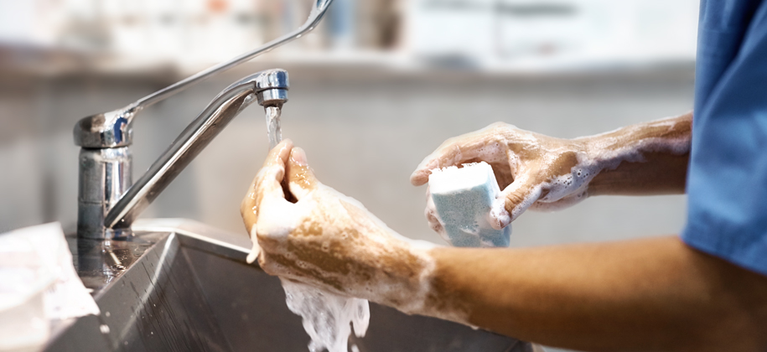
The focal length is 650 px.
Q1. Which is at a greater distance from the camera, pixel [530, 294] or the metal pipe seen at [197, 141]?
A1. The metal pipe seen at [197, 141].

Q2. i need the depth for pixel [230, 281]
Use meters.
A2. 0.628 m.

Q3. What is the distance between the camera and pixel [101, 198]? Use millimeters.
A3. 594 mm.

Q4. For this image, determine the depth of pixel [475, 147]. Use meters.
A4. 0.650 m.

